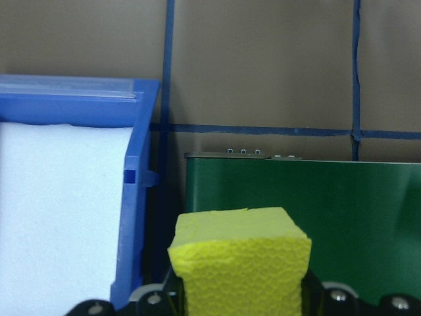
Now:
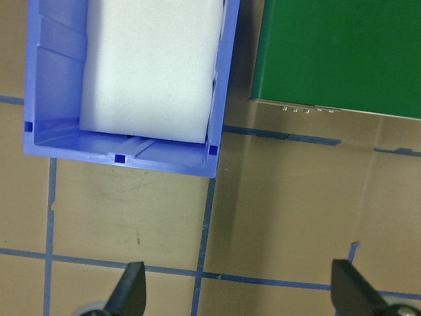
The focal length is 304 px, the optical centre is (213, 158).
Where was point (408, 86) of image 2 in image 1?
[373, 274]
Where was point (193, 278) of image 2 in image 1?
out of view
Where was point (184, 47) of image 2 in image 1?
[100, 246]
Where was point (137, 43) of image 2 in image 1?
[42, 248]
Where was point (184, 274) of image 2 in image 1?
out of view
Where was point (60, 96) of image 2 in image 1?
out of view
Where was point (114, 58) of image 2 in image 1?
[13, 271]
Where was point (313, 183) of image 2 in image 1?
out of view
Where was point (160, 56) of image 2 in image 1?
[71, 261]
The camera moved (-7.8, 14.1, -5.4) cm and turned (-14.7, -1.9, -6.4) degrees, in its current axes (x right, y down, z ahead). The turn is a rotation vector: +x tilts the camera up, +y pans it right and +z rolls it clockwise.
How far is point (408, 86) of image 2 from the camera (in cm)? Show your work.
Match in image 1: (373, 274)
Lens distortion: small
Corrected for the turn = (373, 274) rotated by (14.7, 1.9, 6.4) degrees = (366, 209)
Disparity in y = 209 − 86 = 123 px
Pixels from centre = 209 − 158 = 51 px
Depth = (focal length × move down − pixels from centre × move ahead) / disparity = (304 × 14.1 − 51 × (-5.4)) / 123 = (4286.4 − (-275.4)) / 123 = 4561.8 / 123 = 37.1 cm
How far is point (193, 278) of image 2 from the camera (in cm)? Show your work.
Match in image 1: out of view, so can't triangulate
Depth ≈ 50.1 cm
